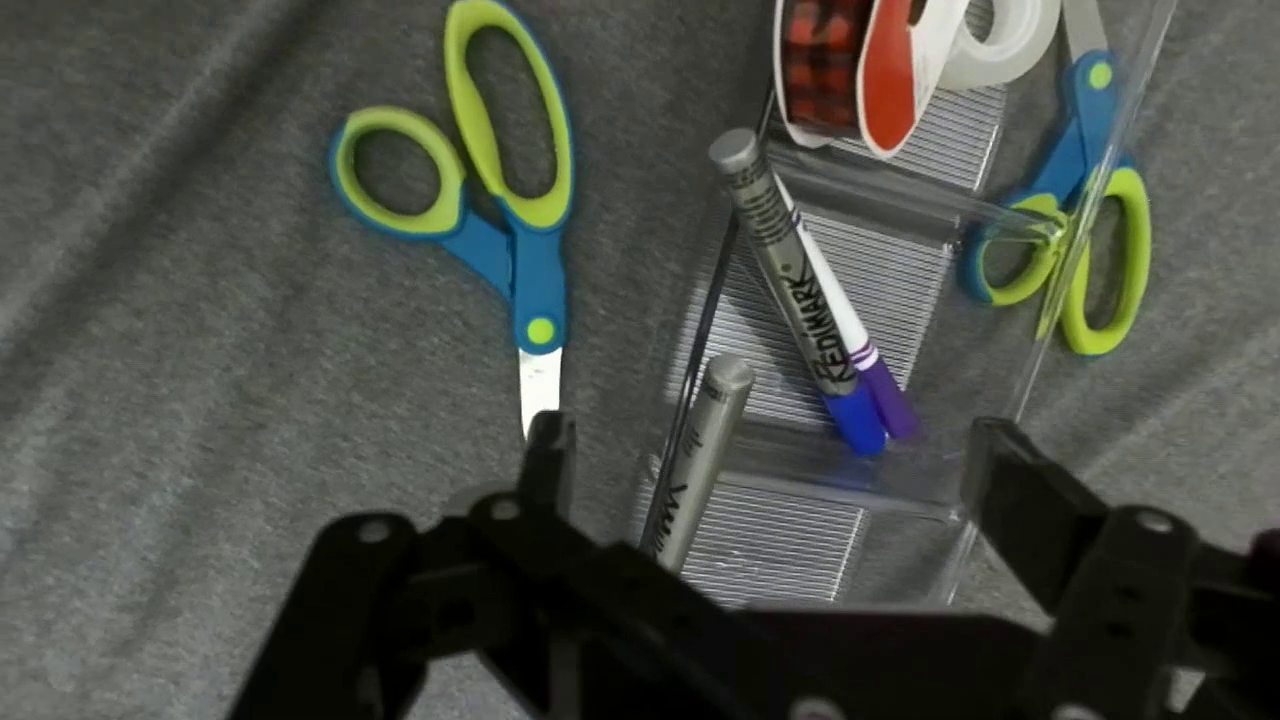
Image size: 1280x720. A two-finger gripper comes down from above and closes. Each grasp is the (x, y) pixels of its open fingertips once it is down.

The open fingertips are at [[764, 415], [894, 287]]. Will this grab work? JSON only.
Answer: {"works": true}

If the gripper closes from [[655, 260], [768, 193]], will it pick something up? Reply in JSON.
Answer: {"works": false, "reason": "off_balance"}

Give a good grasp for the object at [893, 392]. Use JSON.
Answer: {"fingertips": [[760, 356], [862, 271]]}

